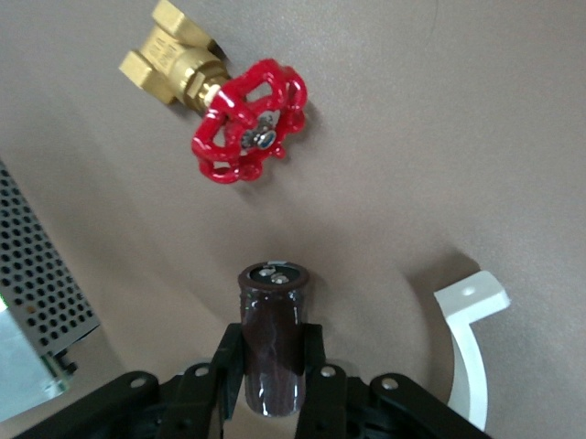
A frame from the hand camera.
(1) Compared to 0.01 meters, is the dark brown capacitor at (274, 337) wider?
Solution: Yes.
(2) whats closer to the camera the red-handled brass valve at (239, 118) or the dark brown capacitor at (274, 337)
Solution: The red-handled brass valve.
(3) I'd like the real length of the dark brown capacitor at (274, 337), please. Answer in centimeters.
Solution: About 6.6 centimeters.
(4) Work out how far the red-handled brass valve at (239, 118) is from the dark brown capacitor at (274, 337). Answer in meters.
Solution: About 0.086 meters.
